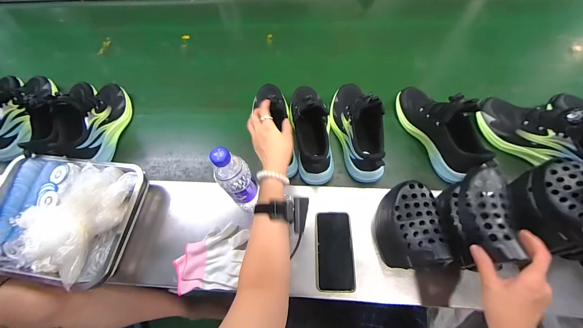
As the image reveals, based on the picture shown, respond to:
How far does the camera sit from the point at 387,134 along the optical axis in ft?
2.248

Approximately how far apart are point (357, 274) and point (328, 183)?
20.8 centimetres

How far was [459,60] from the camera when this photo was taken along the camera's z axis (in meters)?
0.822

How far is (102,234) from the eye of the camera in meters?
0.518

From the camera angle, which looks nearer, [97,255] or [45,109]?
[97,255]

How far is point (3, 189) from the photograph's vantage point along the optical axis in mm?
551

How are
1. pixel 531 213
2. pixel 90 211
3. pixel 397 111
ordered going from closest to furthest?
pixel 531 213
pixel 90 211
pixel 397 111

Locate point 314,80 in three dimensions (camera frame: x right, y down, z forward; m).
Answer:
(0.076, -0.275, 0.826)

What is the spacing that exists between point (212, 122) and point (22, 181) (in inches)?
17.81

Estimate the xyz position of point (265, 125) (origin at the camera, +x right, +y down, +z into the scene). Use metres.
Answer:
(-0.051, -0.074, 0.484)

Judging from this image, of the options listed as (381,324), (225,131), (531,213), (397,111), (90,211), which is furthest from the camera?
(225,131)

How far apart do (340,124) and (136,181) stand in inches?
19.48

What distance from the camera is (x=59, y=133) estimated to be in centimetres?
61.7

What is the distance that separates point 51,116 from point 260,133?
54.1 centimetres

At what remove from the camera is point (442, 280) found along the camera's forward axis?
491mm

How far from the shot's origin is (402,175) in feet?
2.043

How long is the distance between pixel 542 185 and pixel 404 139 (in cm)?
30.8

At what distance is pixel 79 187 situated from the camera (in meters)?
0.461

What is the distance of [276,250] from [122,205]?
34.2cm

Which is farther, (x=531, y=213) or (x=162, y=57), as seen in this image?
(x=162, y=57)

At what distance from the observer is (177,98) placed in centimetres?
78.1

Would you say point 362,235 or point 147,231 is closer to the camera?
point 362,235

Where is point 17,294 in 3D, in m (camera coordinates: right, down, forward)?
(-0.569, 0.271, 0.524)
